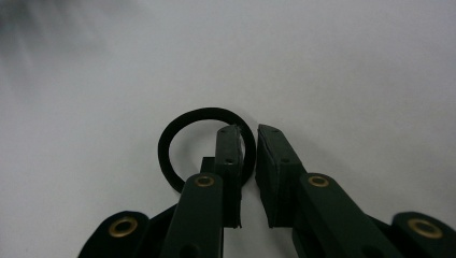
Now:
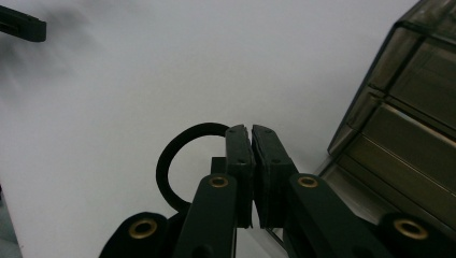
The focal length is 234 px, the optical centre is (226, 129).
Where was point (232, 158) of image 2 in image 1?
on the gripper
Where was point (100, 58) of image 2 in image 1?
[146, 30]
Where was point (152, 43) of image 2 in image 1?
[225, 11]
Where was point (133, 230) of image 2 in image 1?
on the gripper
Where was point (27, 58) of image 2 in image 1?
[45, 23]
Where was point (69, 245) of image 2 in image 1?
out of view
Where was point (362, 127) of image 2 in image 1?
out of view
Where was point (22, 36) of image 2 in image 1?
moved
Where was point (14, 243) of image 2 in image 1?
out of view
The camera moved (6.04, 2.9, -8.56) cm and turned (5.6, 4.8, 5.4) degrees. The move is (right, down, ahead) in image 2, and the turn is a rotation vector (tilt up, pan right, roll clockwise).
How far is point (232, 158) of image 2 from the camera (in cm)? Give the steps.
In image 1: it moves with the camera, so can't triangulate
Depth by eye: about 7.9 cm
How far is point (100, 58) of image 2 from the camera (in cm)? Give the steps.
In image 1: (146, 30)
Lens distortion: small
Corrected for the turn = (146, 30) rotated by (-5.6, -4.8, -5.4) degrees = (119, 62)
Shift in x = 119 - 100 = 19 px
Pixels from centre = 119 - 226 = -107 px
Depth = (focal length * move right - pixels from centre * move ahead) / shift = (234 * 6.04 - (-107) * (-8.56)) / 19 = (1413.36 - 915.92) / 19 = 497.44 / 19 = 26.2 cm
